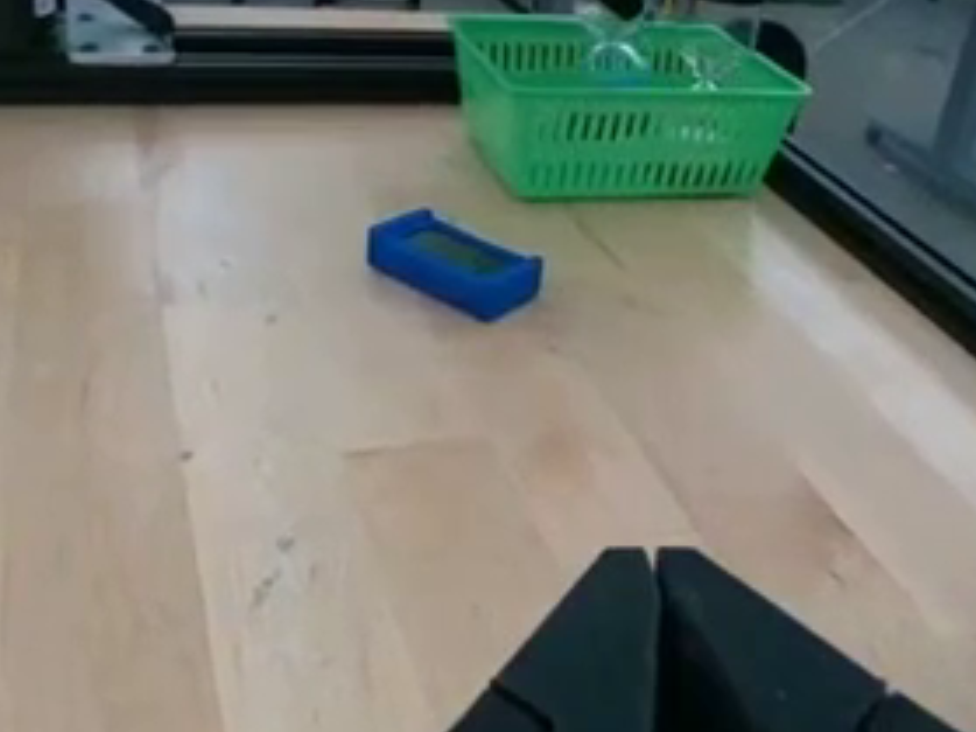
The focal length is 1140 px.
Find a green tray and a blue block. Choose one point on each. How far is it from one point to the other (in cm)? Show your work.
Green tray: pixel (589, 134), depth ≈ 51.4 cm
Blue block: pixel (467, 271), depth ≈ 42.9 cm
Difference across the image ≈ 8.7 cm
Depth difference = 51.4 − 42.9 = 8.5 cm
Distance = √(difference across the image² + depth difference²) = √(8.7² + 8.5²) = 12.2 cm
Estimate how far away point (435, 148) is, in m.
0.57
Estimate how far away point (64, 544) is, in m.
0.30
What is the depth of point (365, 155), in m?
0.55
